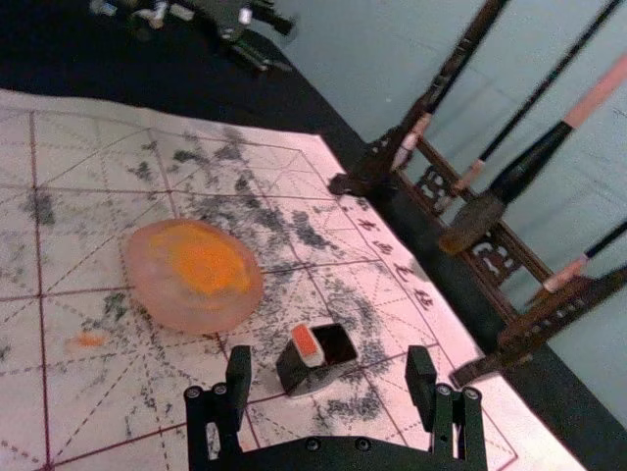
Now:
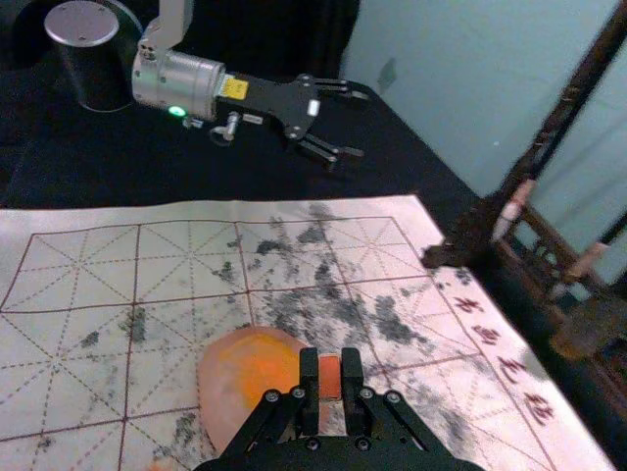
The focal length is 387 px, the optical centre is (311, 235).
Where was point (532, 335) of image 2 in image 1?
[418, 247]
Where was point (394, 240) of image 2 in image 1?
[304, 169]
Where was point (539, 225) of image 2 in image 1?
[431, 153]
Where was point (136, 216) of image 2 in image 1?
[29, 103]
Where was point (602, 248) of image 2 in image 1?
[480, 164]
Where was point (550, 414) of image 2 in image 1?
[431, 303]
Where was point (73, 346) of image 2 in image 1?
out of view
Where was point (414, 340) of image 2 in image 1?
[327, 247]
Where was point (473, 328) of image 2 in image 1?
[373, 242]
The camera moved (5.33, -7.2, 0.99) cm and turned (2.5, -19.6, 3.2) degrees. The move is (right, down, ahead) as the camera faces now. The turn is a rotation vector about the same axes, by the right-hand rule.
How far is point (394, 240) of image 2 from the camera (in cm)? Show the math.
In image 1: (304, 169)
Lens distortion: small
Without the rotation = (304, 169) rotated by (-2.5, 19.6, -3.2) degrees = (437, 180)
Parallax in y = 180 - 240 = -60 px
Pixels from centre = 180 - 235 = -55 px
Depth = (focal length · move down - pixels from centre · move ahead) / parallax = (387 · (-7.2) - (-55) · 0.99) / (-60) = (-2786.4 - (-54.45)) / (-60) = -2731.95 / (-60) = 45.5 cm
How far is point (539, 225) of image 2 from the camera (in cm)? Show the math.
In image 1: (431, 153)
Lens distortion: small
Without the rotation = (431, 153) rotated by (-2.5, 19.6, -3.2) degrees = (593, 145)
Parallax in y = 145 - 225 = -80 px
Pixels from centre = 145 - 235 = -90 px
Depth = (focal length · move down - pixels from centre · move ahead) / parallax = (387 · (-7.2) - (-90) · 0.99) / (-80) = (-2786.4 - (-89.1)) / (-80) = -2697.3 / (-80) = 33.7 cm
